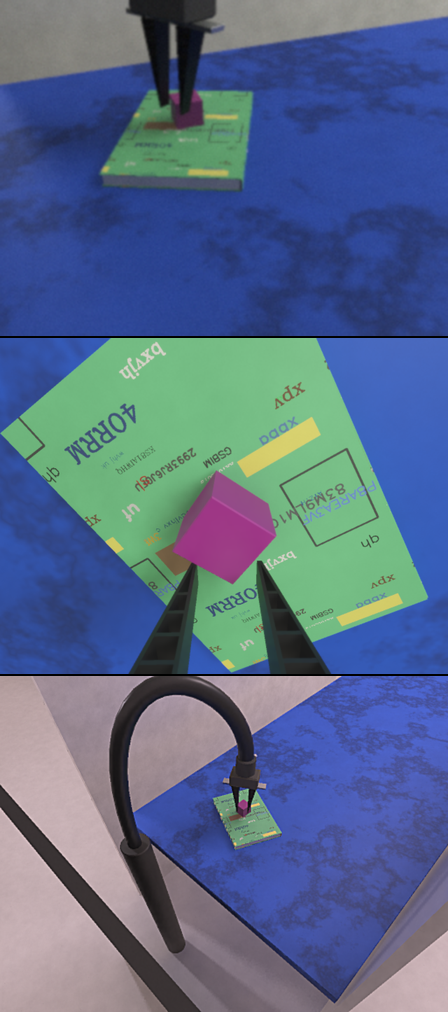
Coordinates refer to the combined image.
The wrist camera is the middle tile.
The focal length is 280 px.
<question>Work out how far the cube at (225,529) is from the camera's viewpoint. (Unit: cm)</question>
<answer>It's about 12.0 cm away.</answer>
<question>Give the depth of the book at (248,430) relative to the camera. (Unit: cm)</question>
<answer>Roughly 13.4 cm from the viewpoint.</answer>
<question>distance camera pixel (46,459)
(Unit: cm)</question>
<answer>It's roughly 14.4 cm from the lens.</answer>
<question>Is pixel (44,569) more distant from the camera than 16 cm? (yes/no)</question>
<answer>yes</answer>
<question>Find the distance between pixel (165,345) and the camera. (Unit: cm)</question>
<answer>12.0 cm or so.</answer>
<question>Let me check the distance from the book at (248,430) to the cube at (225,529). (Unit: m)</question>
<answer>approx 0.050 m</answer>
